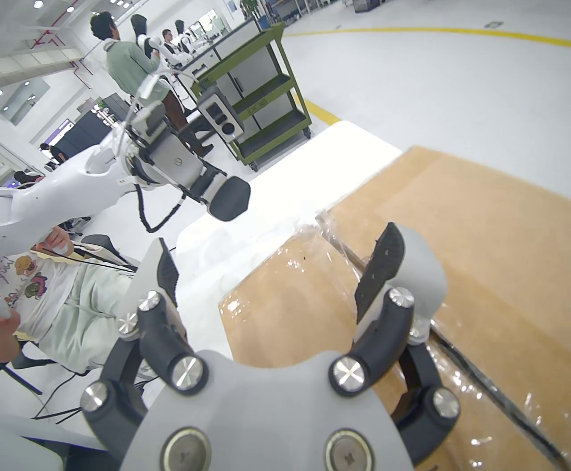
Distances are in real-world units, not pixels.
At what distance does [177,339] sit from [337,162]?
0.480m

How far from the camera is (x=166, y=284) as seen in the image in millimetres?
91

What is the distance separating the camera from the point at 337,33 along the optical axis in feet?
9.305

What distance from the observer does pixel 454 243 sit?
11.9 cm

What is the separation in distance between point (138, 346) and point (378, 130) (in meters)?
1.591

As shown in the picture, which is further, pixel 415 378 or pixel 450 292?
pixel 450 292

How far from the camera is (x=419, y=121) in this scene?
1213 millimetres

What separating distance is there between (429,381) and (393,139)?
1450 millimetres

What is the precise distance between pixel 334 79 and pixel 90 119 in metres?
4.742

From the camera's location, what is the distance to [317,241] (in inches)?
7.17

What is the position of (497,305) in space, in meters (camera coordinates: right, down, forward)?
(0.108, 0.040, 0.095)

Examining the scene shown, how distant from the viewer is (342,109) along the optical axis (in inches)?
66.01

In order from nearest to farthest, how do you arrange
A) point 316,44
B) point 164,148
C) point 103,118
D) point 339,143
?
point 164,148 → point 339,143 → point 316,44 → point 103,118

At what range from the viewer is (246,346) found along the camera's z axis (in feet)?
0.528

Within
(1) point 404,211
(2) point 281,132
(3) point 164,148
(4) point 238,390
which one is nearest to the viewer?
(4) point 238,390

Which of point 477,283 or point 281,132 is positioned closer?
point 477,283

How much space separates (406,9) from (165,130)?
11.695ft

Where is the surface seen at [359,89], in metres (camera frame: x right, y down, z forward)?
(0.675, -1.136, 1.726)

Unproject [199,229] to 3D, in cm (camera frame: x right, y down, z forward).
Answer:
(-22.5, 1.0, 60.0)

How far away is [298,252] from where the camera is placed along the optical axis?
187mm

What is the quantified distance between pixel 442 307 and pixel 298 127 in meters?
1.688

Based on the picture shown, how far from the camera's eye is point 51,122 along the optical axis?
4197mm

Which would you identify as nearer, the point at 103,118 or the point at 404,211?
the point at 404,211
